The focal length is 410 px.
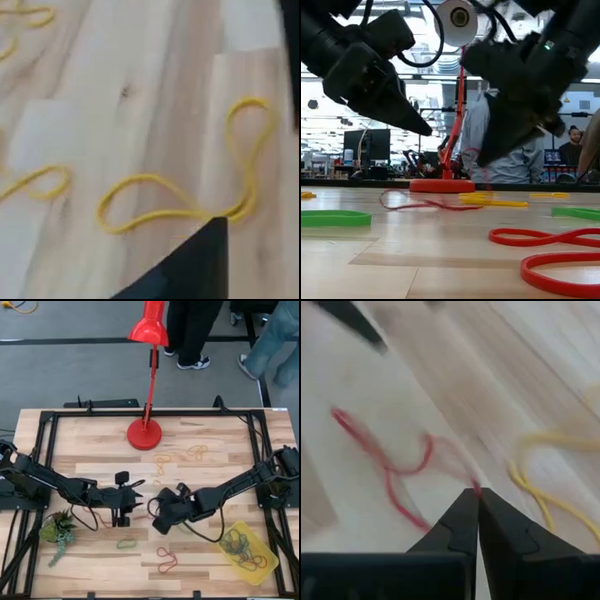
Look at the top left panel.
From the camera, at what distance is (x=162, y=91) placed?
0.893ft

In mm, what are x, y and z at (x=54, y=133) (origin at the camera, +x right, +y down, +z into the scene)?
(-59, -10, 283)

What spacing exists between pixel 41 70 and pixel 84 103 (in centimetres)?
5.9

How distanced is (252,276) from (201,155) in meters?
0.08

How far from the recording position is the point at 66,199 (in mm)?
247

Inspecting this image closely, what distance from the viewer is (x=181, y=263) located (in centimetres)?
7.7

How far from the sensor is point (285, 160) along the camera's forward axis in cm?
21.1

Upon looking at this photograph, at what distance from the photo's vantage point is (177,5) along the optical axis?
32.0 cm

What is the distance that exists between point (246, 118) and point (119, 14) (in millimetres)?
155

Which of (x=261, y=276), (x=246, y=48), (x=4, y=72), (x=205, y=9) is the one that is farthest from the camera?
(x=4, y=72)

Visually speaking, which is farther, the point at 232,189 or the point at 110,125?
the point at 110,125

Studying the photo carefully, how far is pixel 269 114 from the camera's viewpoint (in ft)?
0.76

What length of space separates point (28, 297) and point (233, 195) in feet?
0.38

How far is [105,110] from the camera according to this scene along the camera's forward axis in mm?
279

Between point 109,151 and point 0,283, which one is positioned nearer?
point 0,283

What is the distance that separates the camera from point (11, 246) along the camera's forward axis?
0.792 ft

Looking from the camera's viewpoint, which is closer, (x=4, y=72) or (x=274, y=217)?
(x=274, y=217)

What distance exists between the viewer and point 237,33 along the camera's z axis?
0.922 ft

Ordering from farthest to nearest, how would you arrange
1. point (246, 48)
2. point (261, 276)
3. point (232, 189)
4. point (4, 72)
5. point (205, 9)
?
1. point (4, 72)
2. point (205, 9)
3. point (246, 48)
4. point (232, 189)
5. point (261, 276)

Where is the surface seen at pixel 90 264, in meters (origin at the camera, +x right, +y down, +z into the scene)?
(-0.029, 0.058, 0.217)

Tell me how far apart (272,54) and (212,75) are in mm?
42

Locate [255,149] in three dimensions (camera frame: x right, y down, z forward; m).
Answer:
(0.059, 0.000, 0.222)

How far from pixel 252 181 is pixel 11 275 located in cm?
13.5
